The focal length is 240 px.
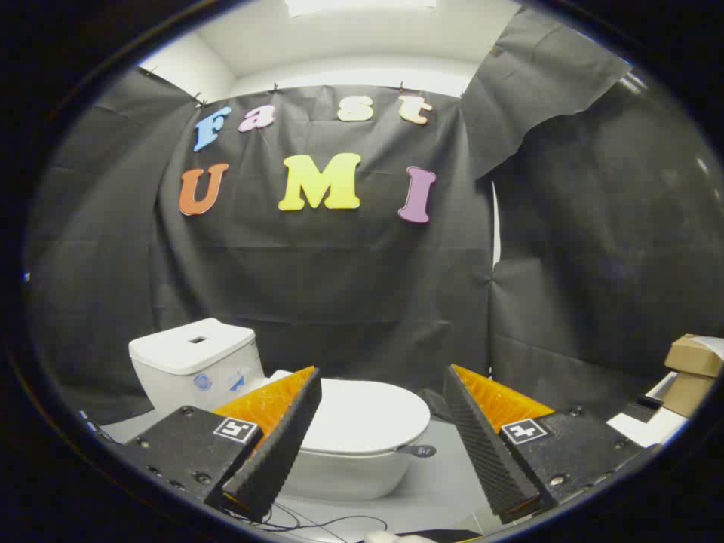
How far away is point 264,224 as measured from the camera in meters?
1.097

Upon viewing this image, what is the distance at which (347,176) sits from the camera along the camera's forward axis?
1.068 meters

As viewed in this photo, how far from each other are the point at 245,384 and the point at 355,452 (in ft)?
1.200

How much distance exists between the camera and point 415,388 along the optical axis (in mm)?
1099

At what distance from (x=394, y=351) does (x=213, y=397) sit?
0.912m

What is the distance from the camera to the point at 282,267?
111.2 cm

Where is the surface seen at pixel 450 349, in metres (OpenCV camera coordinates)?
(0.420, 0.435, 1.063)

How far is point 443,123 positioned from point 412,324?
48.84 inches

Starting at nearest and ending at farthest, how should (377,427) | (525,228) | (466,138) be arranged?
(377,427) → (525,228) → (466,138)

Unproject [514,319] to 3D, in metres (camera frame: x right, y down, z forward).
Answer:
(0.590, 0.216, 0.795)

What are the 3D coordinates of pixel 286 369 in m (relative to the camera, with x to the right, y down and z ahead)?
(-0.414, 0.589, 1.143)

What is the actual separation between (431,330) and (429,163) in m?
0.943

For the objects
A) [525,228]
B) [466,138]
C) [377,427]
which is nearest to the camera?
[377,427]

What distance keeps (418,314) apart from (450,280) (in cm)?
23.9

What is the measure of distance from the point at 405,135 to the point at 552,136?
756 millimetres

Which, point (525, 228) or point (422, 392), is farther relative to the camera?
point (422, 392)

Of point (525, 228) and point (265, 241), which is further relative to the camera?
point (265, 241)

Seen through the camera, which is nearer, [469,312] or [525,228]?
[525,228]

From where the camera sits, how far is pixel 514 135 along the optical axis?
2.003 feet

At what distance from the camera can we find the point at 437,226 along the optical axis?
1.093 meters

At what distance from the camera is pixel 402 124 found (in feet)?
3.382

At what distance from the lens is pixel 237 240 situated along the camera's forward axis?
3.612 feet

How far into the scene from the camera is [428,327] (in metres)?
1.111
